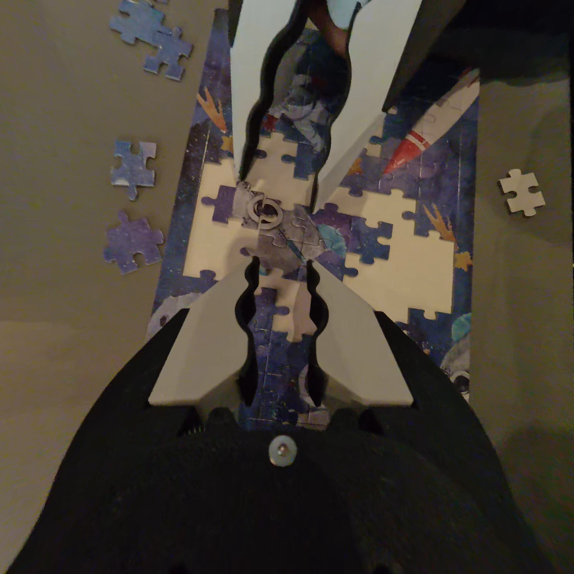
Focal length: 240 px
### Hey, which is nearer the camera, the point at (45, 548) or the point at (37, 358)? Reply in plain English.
The point at (45, 548).

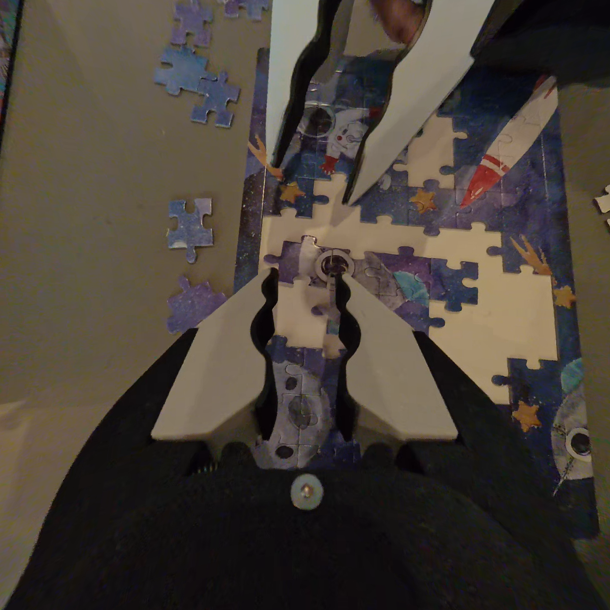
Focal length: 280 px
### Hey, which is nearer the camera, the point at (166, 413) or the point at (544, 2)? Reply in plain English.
The point at (166, 413).

